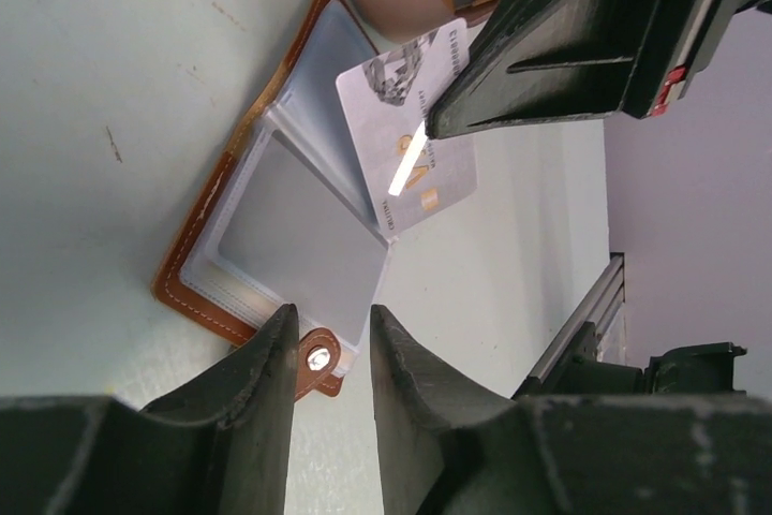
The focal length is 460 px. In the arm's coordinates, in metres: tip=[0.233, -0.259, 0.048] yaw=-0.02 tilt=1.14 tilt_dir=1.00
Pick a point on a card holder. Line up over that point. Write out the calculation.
Card holder: at (280, 241)
Where the gripper would land: (250, 305)
Gap right in the image: about 0.007 m
Gap up in the image: about 0.024 m
Image right, in the arm's axes = (cos(yaw), sin(yaw)) = (cos(-0.02), sin(-0.02)) = (1.000, -0.020)
Image up, in the arm's axes = (-sin(yaw), cos(yaw)) = (0.020, 1.000)
Move = gap right * image right + gap up * image up = 0.007 * (1.000, -0.020) + 0.024 * (0.020, 1.000) = (0.007, 0.024) m
Goal = tip + move = (0.233, -0.259) + (0.007, 0.024) = (0.240, -0.235) m
Length of the move = sqrt(0.007^2 + 0.024^2) = 0.025 m
Lined up before moving (within 0.02 m)? 0.025 >= 0.02, so no
